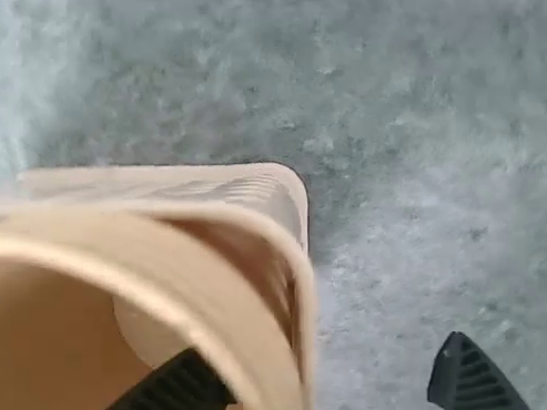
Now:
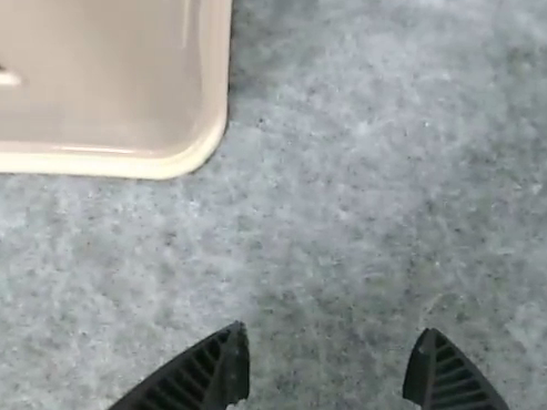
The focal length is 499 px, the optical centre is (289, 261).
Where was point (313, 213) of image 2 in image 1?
[362, 322]
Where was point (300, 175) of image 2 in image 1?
[354, 302]
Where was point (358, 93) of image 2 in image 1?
[387, 255]
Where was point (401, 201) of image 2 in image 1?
[411, 314]
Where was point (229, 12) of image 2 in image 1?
[308, 210]
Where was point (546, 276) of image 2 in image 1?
[491, 350]
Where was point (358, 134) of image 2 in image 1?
[387, 278]
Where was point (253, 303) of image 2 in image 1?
[332, 369]
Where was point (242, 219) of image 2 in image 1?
[323, 327]
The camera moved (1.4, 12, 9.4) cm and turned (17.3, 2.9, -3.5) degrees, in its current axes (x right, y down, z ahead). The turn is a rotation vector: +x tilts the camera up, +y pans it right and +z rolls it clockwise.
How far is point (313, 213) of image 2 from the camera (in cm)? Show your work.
Same point in image 1: (362, 322)
Lens distortion: small
With the camera's turn undone = (362, 322) rotated by (-17.3, -2.9, 3.5) degrees = (333, 489)
Parallax in y = 489 - 213 = 276 px
Pixels from centre = 489 - 261 = 228 px
Depth = (focal length · move down - pixels from centre · move ahead) / parallax = (499 · 12 - 228 · 9.4) / 276 = (5988 - 2143.2) / 276 = 3844.8 / 276 = 13.9 cm
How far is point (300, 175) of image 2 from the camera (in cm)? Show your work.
Same point in image 1: (354, 302)
Lens distortion: small
With the camera's turn undone = (354, 302) rotated by (-17.3, -2.9, 3.5) degrees = (325, 465)
Parallax in y = 465 - 175 = 290 px
Pixels from centre = 465 - 261 = 204 px
Depth = (focal length · move down - pixels from centre · move ahead) / parallax = (499 · 12 - 204 · 9.4) / 290 = (5988 - 1917.6) / 290 = 4070.4 / 290 = 14.0 cm
